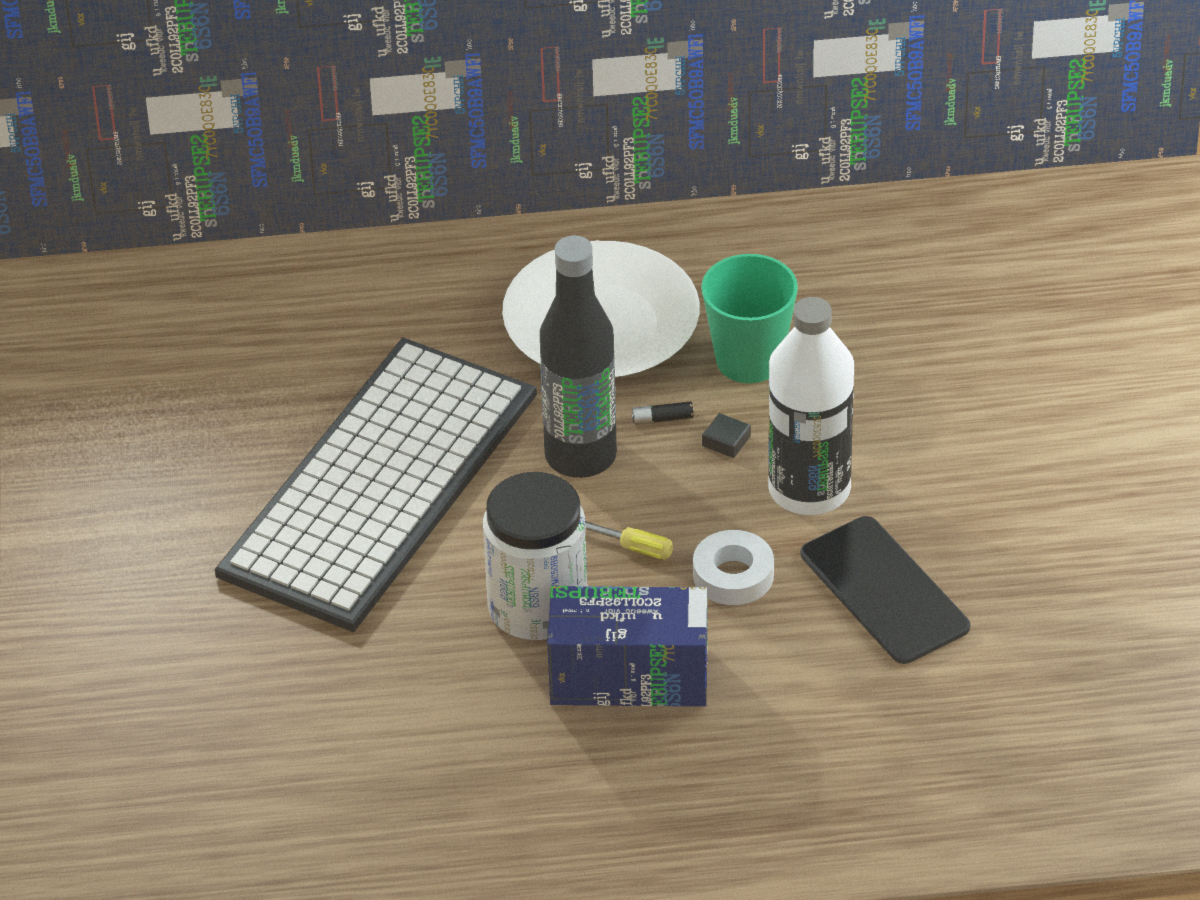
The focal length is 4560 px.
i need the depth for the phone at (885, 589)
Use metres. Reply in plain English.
Estimated at 3.65 metres.

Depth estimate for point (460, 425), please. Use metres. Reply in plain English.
I'd say 3.78 metres.

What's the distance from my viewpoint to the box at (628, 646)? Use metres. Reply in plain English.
The depth is 3.53 metres.

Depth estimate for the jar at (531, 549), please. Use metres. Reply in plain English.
Its depth is about 3.56 metres.

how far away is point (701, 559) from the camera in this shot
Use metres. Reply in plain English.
I'd estimate 3.67 metres.

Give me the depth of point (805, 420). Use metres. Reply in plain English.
It's 3.65 metres away.

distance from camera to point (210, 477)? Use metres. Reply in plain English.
It's about 3.77 metres away.

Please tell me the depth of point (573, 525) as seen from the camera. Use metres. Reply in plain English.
The depth is 3.56 metres.

